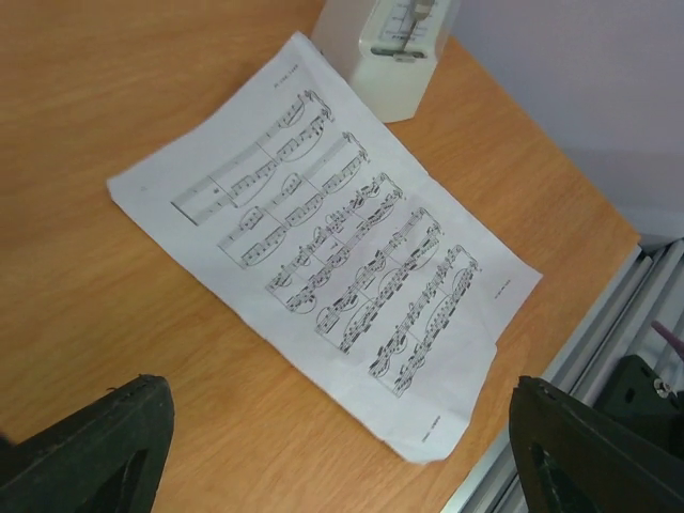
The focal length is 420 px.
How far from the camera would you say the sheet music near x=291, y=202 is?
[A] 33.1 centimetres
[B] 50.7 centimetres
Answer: [A]
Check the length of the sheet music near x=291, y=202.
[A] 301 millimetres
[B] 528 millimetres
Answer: [A]
